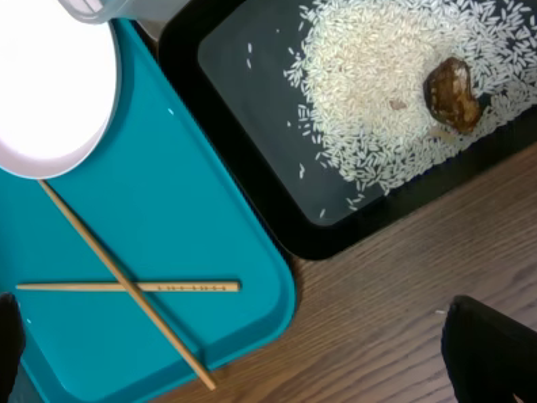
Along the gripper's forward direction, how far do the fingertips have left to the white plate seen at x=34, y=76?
0.309 m

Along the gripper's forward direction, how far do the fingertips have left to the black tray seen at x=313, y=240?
0.186 m

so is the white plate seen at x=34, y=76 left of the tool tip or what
yes

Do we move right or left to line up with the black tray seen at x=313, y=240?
right

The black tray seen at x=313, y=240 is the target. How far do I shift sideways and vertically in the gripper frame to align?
0.057 m to the right, 0.111 m down

